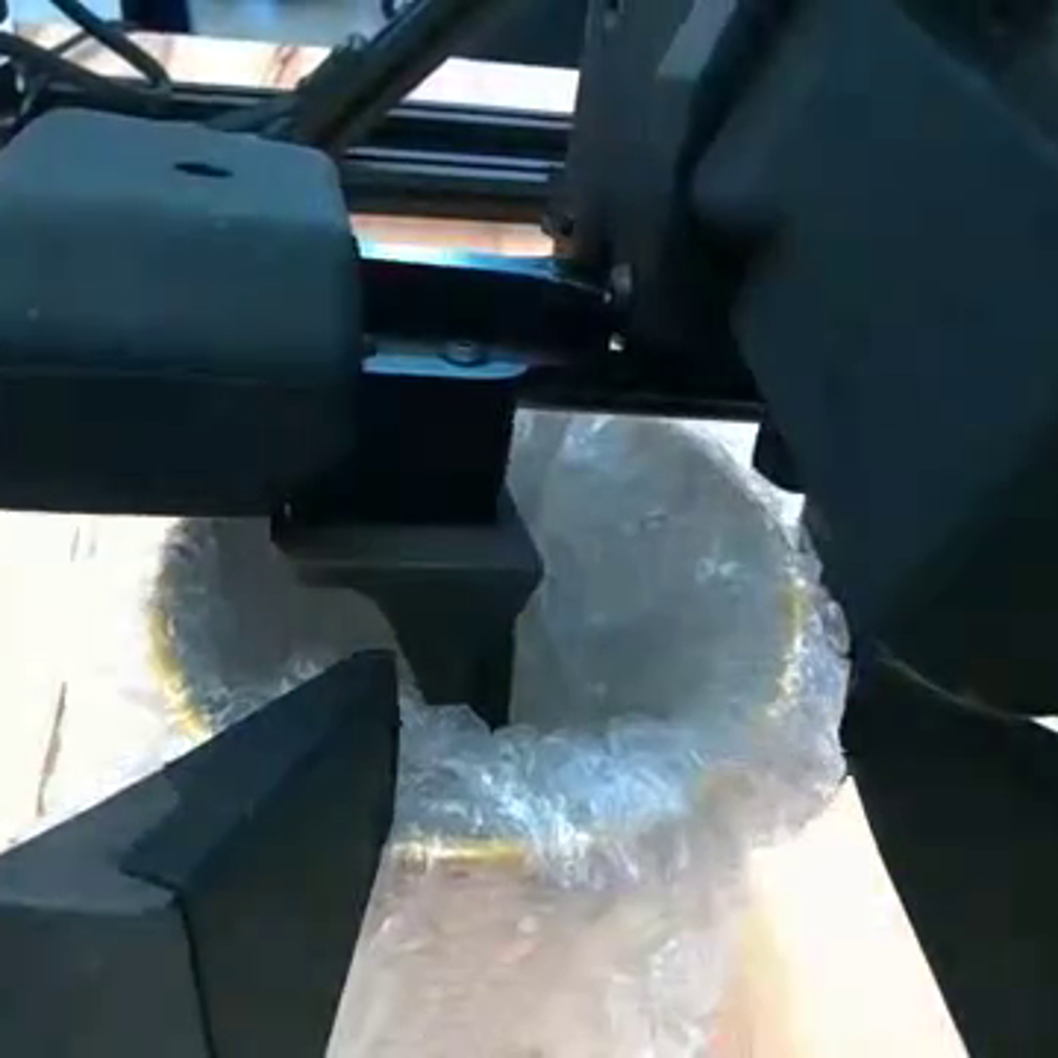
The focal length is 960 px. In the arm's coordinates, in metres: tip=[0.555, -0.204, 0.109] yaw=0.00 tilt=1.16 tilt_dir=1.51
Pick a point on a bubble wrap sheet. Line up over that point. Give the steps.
Bubble wrap sheet: at (583, 818)
Where the gripper would land: (629, 728)
Offset right in the picture ~ -0.006 m
Offset up in the picture ~ -0.013 m
Picture right, in the arm's axes = (cos(yaw), sin(yaw)) = (cos(0.00), sin(0.00)) = (1.000, 0.000)
Picture up, in the arm's axes = (-sin(yaw), cos(yaw)) = (0.000, 1.000)
Move = offset right * picture right + offset up * picture up = -0.006 * (1.000, 0.000) + (-0.013) * (0.000, 1.000) = (-0.006, -0.013) m
Target = tip + move = (0.555, -0.204) + (-0.006, -0.013) = (0.549, -0.217) m
Distance to move = sqrt((-0.006)**2 + (-0.013)**2) = 0.014 m
Lined up to begin with (within 0.02 m)? 0.014 < 0.02, so yes
